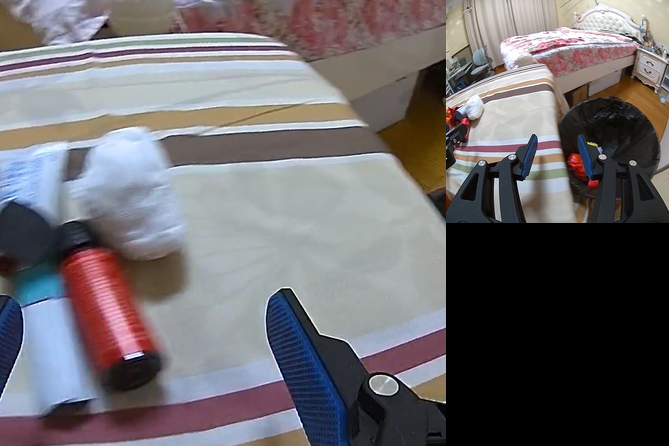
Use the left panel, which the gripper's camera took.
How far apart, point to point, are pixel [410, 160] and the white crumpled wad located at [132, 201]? 55.3in
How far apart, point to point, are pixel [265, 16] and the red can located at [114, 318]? 26.8in
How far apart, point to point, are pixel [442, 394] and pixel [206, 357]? 4.0in
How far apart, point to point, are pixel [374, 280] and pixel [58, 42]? 20.5in
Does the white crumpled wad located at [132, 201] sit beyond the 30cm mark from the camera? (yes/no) No
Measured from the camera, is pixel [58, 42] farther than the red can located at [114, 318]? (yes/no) Yes
